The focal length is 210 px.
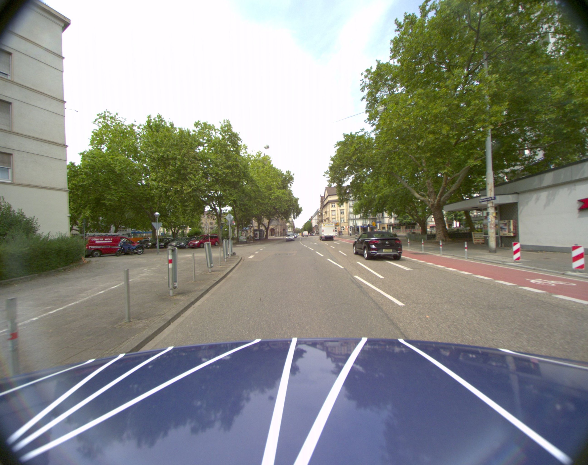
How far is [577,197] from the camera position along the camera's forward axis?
32.3ft

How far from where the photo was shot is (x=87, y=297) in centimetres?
563

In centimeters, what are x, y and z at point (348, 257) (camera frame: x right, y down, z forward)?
(307, 128, 1185)

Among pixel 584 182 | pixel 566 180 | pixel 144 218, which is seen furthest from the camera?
pixel 144 218

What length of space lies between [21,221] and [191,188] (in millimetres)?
14285

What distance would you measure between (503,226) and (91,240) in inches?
1241

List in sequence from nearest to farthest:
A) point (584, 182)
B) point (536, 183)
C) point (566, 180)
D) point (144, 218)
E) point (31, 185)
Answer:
1. point (584, 182)
2. point (566, 180)
3. point (536, 183)
4. point (31, 185)
5. point (144, 218)

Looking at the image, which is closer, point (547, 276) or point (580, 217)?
point (547, 276)

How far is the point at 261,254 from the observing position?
15712mm

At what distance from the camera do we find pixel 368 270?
309 inches

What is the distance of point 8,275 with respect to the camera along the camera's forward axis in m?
6.59

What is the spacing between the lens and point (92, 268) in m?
10.1

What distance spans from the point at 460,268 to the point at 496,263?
283 centimetres

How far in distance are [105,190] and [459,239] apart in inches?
1792

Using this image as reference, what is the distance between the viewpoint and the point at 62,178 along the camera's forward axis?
13.8 meters

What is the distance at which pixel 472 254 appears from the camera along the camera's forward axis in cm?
1180

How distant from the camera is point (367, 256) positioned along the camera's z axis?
39.2 feet

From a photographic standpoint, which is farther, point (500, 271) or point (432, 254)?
point (432, 254)

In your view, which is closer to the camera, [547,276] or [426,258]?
[547,276]

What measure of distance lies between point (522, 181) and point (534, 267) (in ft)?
25.8

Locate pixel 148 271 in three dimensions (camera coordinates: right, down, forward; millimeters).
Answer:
(-6706, 1658, 9432)

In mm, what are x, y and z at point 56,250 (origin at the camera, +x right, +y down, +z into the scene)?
(-9807, 651, 8496)

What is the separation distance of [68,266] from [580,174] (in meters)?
24.1
